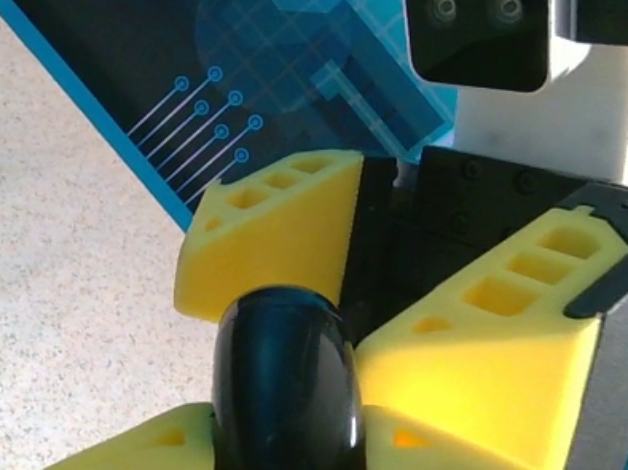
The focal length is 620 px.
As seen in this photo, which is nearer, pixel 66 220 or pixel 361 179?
pixel 361 179

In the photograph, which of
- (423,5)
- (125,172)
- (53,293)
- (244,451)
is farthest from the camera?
(125,172)

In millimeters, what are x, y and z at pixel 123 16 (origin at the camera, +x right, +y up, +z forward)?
(-224, 257, 710)

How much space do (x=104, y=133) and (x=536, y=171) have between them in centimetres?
65.9

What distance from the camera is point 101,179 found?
0.621 metres

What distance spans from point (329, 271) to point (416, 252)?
1.14 inches

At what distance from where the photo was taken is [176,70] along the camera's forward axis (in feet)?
2.357

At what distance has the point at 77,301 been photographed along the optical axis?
0.484m

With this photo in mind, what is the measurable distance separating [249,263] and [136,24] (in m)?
0.646

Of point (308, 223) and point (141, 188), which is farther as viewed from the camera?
point (141, 188)

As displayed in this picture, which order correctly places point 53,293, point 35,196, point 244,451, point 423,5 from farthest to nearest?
point 35,196
point 53,293
point 423,5
point 244,451

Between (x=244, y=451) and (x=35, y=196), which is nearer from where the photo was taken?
(x=244, y=451)

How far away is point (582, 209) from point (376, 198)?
2.45 inches

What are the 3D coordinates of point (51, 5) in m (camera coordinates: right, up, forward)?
(-0.316, 0.276, 0.720)

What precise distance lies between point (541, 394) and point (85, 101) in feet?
2.396

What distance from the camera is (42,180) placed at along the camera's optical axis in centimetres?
54.2

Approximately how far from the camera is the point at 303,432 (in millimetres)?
73

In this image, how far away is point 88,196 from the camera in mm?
585

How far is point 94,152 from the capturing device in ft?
2.118

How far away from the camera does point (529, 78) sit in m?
0.151

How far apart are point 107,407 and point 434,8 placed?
38.1 cm

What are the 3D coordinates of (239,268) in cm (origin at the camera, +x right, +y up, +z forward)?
(-1.8, -0.8, 14.7)

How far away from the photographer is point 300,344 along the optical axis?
0.264ft
